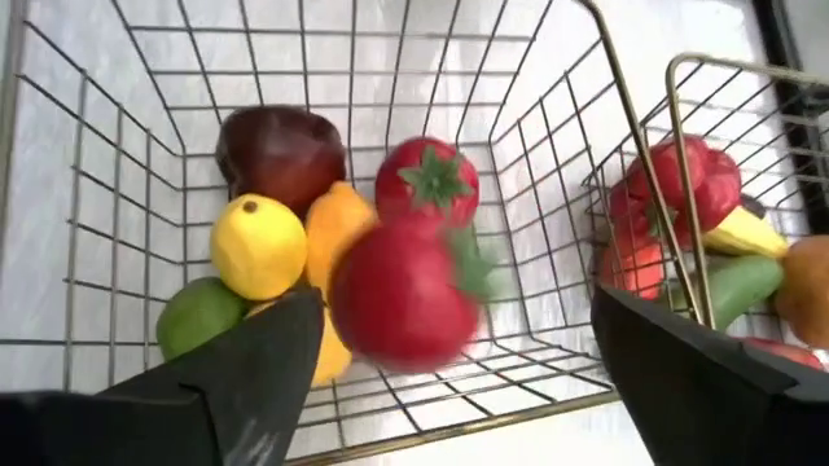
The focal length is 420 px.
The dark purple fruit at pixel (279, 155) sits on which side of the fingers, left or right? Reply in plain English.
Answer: Horizontally, the dark purple fruit at pixel (279, 155) is offset from the gripper to the left.
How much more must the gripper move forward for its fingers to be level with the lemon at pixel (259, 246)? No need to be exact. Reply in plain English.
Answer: The along-axis distance from the fingertips to the lemon at pixel (259, 246) works out to 0.10 metres.
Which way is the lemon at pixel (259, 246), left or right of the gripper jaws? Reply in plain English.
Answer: From the hand's current position, the lemon at pixel (259, 246) is to the left.
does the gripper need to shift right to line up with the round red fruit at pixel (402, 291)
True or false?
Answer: False.
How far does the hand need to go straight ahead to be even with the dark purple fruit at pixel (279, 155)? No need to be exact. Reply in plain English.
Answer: The approach depth from the fingertips to the dark purple fruit at pixel (279, 155) is about 0.15 metres.
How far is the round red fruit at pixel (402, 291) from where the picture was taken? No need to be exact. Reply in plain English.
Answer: Looking through the camera, the round red fruit at pixel (402, 291) is about 0.13 metres away.
